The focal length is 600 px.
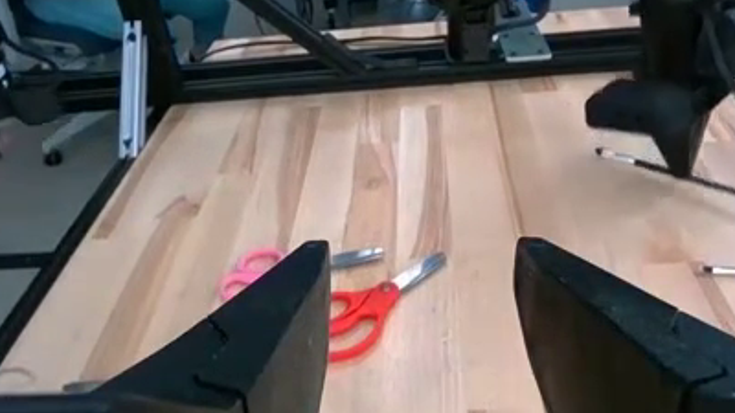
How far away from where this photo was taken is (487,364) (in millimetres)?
378

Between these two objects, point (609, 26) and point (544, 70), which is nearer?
point (544, 70)

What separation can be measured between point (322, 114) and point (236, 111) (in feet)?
0.349

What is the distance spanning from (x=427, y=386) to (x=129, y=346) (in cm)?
21.0

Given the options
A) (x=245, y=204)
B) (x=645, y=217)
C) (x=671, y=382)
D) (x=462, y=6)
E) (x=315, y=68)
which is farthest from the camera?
(x=315, y=68)

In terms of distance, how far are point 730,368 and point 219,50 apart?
0.821 meters

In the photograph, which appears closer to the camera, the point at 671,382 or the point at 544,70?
the point at 671,382

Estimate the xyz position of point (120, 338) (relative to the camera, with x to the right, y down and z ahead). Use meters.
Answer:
(-0.175, 0.093, 0.432)

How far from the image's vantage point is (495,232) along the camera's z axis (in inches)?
18.50

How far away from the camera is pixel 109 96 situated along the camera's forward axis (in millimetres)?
722

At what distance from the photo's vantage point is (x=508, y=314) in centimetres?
40.5

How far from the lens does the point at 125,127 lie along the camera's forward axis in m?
0.632

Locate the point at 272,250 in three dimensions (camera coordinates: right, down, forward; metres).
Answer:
(-0.075, 0.034, 0.483)

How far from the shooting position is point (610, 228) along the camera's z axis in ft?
1.502

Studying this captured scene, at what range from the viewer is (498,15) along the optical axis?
713 mm

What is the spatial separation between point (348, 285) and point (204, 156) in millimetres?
248

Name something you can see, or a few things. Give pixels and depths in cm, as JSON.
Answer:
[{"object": "brush", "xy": [712, 184], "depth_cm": 47.7}]

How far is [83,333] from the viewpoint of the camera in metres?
0.439
